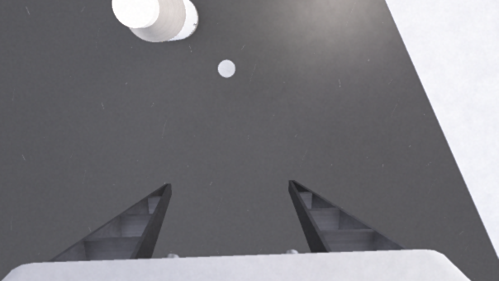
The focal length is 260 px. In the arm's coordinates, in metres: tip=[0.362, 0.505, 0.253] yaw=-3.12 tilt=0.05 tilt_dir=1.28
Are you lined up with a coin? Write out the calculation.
Coin: at (226, 69)
Spot straight below the gripper: (230, 92)
Offset right in the picture ~ -0.005 m
Offset up in the picture ~ 0.033 m
Picture right, in the arm's axes = (cos(yaw), sin(yaw)) = (cos(-3.12), sin(-3.12)) = (-1.000, -0.022)
Picture up, in the arm's axes = (-sin(yaw), cos(yaw)) = (0.022, -1.000)
Move = offset right * picture right + offset up * picture up = -0.005 * (-1.000, -0.022) + 0.033 * (0.022, -1.000) = (0.006, -0.033) m
Target = tip + move = (0.362, 0.505) + (0.006, -0.033) = (0.368, 0.472) m
Distance to move = sqrt(0.006**2 + (-0.033)**2) = 0.034 m
Lined up (within 0.02 m)? 0.034 >= 0.02, so no
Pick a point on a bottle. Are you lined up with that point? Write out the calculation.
Bottle: at (147, 8)
Spot straight below the gripper: (230, 92)
Offset right in the picture ~ -0.059 m
Offset up in the picture ~ 0.098 m
Picture right, in the arm's axes = (cos(yaw), sin(yaw)) = (cos(-3.12), sin(-3.12)) = (-1.000, -0.022)
Picture up, in the arm's axes = (-sin(yaw), cos(yaw)) = (0.022, -1.000)
Move = offset right * picture right + offset up * picture up = -0.059 * (-1.000, -0.022) + 0.098 * (0.022, -1.000) = (0.061, -0.097) m
Target = tip + move = (0.362, 0.505) + (0.061, -0.097) = (0.423, 0.408) m
Distance to move = sqrt(0.061**2 + (-0.097)**2) = 0.115 m
Lined up (within 0.02 m)? 0.115 >= 0.02, so no
